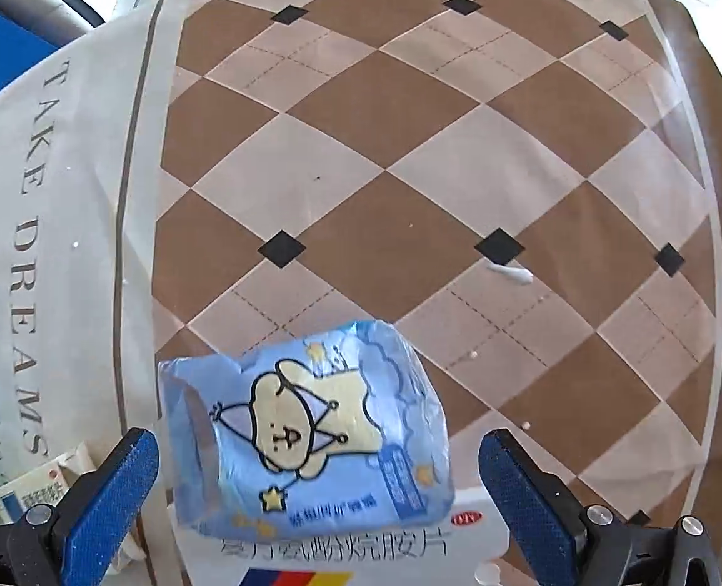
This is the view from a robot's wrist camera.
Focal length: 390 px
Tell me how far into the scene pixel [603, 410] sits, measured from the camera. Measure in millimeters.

139

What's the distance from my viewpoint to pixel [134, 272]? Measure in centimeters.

15.4

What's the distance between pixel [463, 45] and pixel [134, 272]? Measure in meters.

0.190

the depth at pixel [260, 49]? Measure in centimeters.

16.6

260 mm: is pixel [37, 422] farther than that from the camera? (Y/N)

N

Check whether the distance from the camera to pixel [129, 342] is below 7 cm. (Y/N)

N

